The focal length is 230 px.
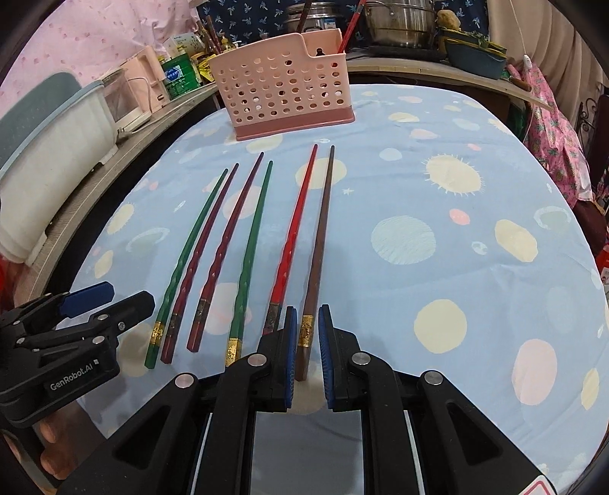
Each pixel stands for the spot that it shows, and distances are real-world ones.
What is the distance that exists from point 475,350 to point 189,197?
317mm

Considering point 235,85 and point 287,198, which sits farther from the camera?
point 235,85

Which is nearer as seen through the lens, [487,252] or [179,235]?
[487,252]

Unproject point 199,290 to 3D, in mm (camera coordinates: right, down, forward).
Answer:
(-86, 28, 176)

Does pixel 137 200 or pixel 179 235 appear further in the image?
pixel 137 200

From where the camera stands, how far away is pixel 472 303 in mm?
123

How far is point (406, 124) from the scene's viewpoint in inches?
10.52

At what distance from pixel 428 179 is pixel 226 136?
0.331 meters

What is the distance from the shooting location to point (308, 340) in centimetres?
13.4

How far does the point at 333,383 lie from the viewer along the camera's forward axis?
0.228 feet

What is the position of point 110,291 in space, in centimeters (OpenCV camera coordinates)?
(-17.4, 3.1, 15.5)

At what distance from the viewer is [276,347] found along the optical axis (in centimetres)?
8.8

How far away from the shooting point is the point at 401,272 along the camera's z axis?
0.490ft

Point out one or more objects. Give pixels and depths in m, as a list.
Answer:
- brown chopstick (322,229): 0.185 m
- bright red chopstick (295,229): 0.189 m

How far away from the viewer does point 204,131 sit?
1.330 ft

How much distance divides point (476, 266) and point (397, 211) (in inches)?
3.09

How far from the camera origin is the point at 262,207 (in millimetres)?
214

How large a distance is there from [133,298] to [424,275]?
19.4 cm
